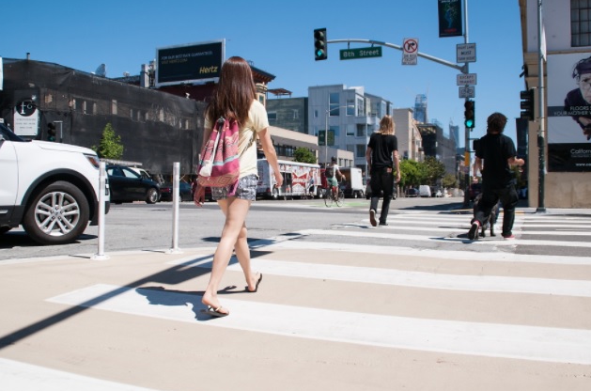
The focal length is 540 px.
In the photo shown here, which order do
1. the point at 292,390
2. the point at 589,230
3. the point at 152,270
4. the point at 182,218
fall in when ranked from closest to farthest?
the point at 292,390 → the point at 152,270 → the point at 589,230 → the point at 182,218

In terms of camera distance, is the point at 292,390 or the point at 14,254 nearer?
the point at 292,390

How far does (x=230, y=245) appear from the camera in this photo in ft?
12.9

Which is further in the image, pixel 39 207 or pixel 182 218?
pixel 182 218

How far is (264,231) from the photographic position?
905 centimetres

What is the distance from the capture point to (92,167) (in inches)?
280

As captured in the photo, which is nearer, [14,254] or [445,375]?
[445,375]

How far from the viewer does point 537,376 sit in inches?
112

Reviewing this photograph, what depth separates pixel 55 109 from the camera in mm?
39359

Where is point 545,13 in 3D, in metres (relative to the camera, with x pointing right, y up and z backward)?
(9.77, 7.11, -20.89)

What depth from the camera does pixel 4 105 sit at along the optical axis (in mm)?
38101

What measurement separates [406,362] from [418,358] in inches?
3.6

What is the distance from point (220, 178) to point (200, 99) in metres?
76.5

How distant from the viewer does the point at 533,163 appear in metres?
20.8

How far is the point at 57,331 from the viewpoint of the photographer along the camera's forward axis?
3.55m

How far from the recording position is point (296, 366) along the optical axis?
119 inches

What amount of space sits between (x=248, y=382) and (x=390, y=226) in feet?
22.8

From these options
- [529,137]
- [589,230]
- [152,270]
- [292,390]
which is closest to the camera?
[292,390]

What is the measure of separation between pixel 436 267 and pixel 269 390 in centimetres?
316

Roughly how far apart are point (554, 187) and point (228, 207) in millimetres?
19689

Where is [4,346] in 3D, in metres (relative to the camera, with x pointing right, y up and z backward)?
(-1.76, -0.91, -3.30)

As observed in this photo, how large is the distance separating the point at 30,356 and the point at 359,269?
3.08 m

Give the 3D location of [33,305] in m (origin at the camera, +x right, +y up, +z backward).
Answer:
(-1.96, -0.82, -4.07)
